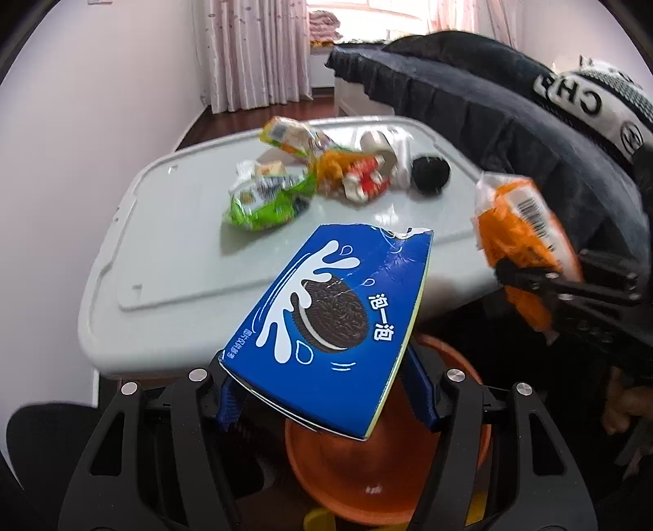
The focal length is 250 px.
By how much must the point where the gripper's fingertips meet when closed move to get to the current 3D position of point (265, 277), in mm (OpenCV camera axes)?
(-62, -24, 112)

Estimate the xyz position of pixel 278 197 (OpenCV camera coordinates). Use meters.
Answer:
(-0.055, -0.075, 0.268)

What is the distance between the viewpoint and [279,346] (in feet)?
0.249

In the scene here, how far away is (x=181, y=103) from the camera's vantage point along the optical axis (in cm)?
108.6

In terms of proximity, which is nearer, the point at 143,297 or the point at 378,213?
the point at 143,297

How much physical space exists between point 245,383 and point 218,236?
244 millimetres

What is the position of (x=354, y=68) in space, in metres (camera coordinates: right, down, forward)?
(0.107, -0.820, 0.807)

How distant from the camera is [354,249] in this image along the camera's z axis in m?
0.104

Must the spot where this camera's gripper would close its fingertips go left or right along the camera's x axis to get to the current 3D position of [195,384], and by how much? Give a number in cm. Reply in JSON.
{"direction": "left", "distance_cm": 4.3}

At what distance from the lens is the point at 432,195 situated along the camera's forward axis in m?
0.332

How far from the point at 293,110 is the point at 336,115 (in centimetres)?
43.6

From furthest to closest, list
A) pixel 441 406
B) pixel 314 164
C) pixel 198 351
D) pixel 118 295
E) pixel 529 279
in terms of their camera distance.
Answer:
pixel 314 164
pixel 118 295
pixel 198 351
pixel 529 279
pixel 441 406

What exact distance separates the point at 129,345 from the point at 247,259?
0.530ft

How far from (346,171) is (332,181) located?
22 mm

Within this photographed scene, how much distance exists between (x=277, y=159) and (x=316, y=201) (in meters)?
0.140

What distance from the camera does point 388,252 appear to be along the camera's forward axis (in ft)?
0.329

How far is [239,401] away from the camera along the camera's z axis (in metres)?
0.079

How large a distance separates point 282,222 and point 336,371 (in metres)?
0.244

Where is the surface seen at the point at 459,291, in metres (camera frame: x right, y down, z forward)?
(0.138, 0.027, 0.239)

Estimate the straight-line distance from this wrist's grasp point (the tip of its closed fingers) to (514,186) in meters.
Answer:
0.162

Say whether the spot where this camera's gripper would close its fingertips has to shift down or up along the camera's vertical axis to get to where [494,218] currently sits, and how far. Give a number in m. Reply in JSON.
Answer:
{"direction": "up", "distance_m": 0.064}

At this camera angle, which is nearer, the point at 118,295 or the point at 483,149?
the point at 118,295

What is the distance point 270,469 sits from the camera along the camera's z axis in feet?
1.078

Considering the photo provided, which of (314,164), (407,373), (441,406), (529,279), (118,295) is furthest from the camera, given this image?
(314,164)

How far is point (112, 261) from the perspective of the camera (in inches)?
9.89

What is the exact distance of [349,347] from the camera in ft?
0.244

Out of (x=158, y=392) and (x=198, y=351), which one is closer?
(x=158, y=392)
